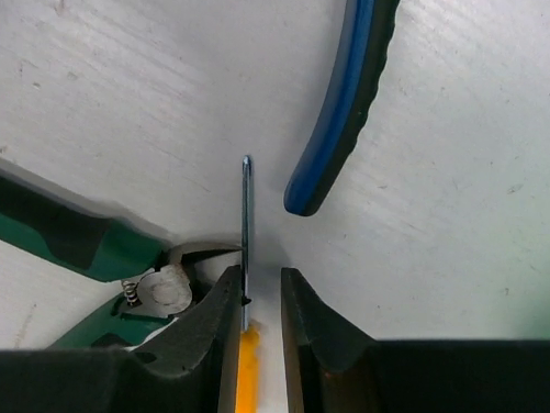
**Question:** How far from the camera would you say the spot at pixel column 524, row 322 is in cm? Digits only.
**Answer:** 16.4

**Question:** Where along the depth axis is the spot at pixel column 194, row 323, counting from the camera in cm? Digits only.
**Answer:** 9.4

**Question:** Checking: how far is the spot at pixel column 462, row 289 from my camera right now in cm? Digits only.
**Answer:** 15.6

